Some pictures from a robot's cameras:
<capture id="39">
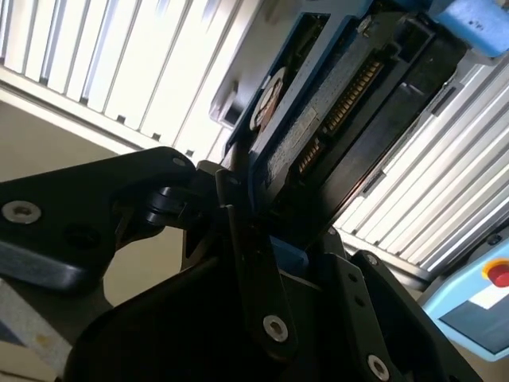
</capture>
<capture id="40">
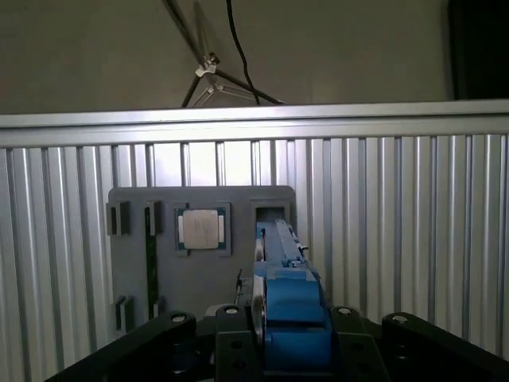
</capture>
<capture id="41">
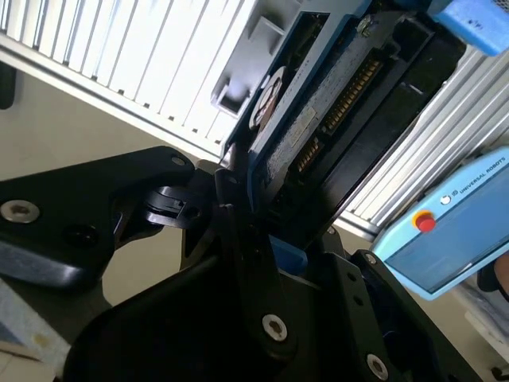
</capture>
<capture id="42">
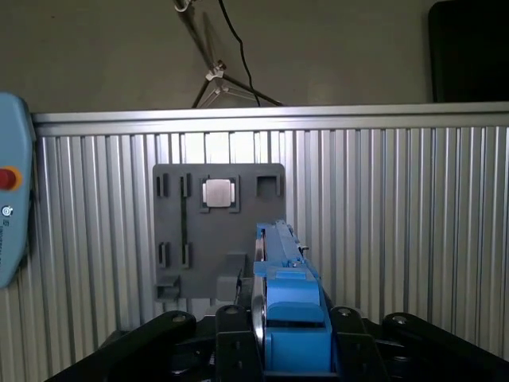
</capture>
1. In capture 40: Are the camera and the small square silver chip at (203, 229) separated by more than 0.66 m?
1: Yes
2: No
2
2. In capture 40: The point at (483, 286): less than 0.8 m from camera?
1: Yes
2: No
1
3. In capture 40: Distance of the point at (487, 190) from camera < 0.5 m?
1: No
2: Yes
2
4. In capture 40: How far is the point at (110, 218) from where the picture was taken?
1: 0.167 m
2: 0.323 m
2
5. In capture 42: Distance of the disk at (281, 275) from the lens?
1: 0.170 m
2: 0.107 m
2
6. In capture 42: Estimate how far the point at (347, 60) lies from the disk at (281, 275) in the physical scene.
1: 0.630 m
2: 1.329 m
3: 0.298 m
2
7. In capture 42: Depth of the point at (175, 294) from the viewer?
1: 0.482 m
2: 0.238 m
1
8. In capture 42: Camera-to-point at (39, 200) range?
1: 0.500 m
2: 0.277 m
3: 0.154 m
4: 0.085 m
1
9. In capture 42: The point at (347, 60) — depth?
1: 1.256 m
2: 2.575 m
1
